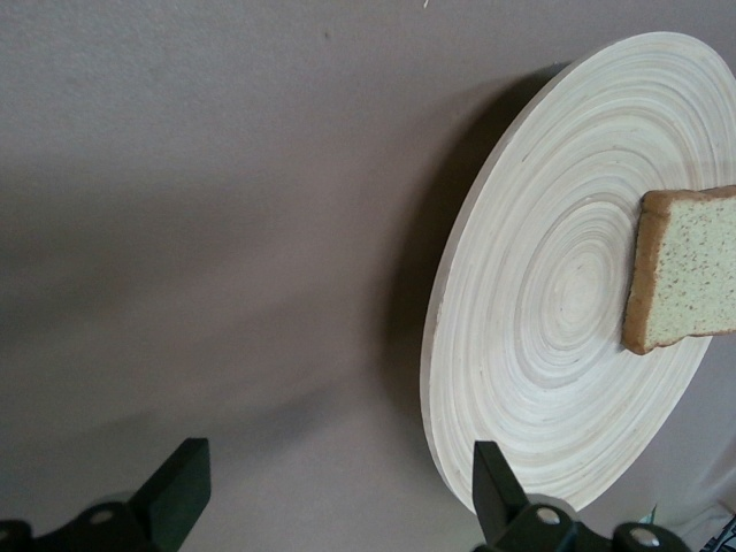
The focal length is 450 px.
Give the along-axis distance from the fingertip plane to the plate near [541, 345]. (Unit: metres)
Around 0.120 metres to go.

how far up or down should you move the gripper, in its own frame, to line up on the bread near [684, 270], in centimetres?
Move the gripper 5.7 centimetres up.

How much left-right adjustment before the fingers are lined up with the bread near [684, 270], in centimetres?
Around 22.4 centimetres to the right.

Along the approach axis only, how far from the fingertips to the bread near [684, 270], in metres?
0.143 metres or so.

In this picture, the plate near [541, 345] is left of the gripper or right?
It's right for the plate near [541, 345].

